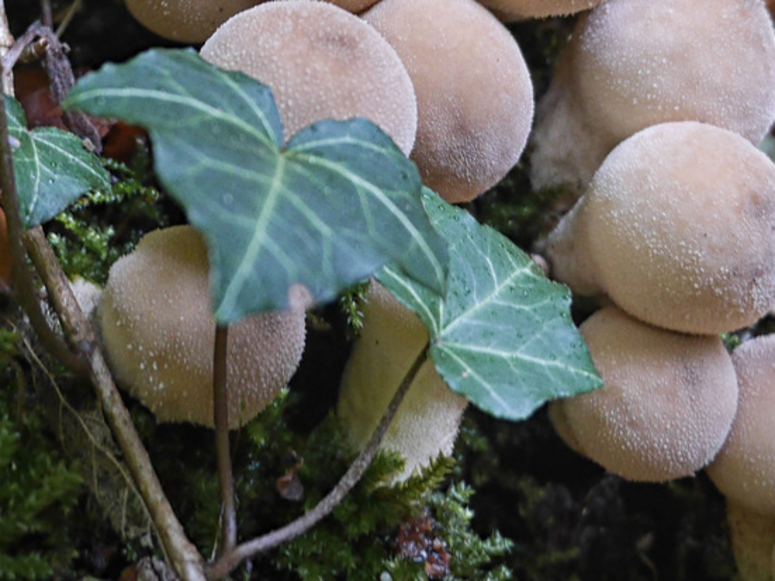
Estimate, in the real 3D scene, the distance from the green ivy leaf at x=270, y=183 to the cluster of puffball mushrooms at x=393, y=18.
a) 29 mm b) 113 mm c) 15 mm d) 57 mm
d) 57 mm
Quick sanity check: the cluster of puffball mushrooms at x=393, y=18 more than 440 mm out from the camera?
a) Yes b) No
b) No
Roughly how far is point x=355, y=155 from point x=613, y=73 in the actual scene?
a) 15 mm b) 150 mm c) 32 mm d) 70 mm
d) 70 mm
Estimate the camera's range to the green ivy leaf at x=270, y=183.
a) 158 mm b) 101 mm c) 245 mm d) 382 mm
a) 158 mm
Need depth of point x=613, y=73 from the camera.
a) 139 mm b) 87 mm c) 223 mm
c) 223 mm
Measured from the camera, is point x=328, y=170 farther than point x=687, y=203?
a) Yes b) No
b) No
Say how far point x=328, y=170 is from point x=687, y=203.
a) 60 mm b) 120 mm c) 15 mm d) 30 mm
a) 60 mm
